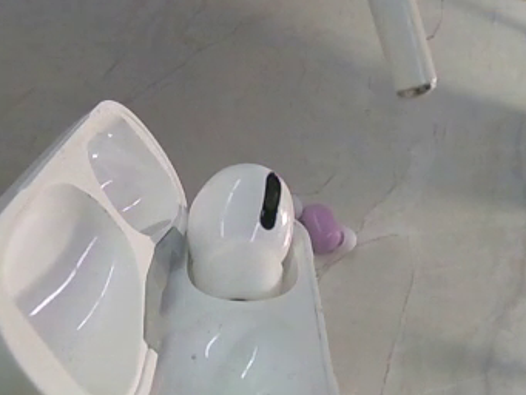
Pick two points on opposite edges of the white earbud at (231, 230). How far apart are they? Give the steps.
Actual size ≈ 1.4 cm
Endpoints: (189, 226), (290, 236)
Apparent size = √((290 - 189)² + (236 - 226)²) = 101 px
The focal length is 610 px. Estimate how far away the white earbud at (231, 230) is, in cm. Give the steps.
Depth = focal length · actual size / apparent size = 610 · 1.4 / 101 = 8.5 cm
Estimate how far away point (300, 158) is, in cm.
29.1
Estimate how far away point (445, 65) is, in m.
0.37
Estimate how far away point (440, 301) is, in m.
0.28
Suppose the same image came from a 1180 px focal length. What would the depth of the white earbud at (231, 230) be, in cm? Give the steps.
Depth = focal length · actual size / apparent size = 1180 · 1.4 / 101 = 16.4 cm
